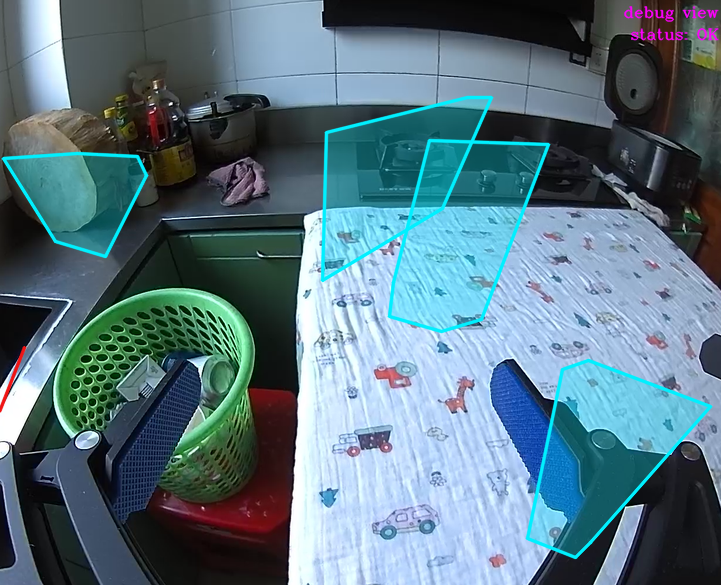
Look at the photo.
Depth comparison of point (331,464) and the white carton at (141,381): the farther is the white carton at (141,381).
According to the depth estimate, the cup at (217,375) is 17.4in from the camera.
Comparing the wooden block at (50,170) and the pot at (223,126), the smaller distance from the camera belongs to the wooden block.
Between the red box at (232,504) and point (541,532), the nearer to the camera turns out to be point (541,532).
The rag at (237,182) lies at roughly 30.7in from the camera.
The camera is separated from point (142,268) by 24.7in.
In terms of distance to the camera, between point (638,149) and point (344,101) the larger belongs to point (344,101).
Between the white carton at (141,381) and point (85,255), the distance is 15.3in.
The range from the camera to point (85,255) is 22.7in.
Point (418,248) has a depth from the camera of 22.4in.
